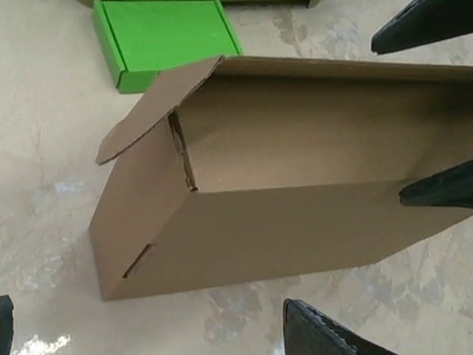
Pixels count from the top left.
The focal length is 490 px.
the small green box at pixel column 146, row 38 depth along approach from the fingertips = 33.9 cm.
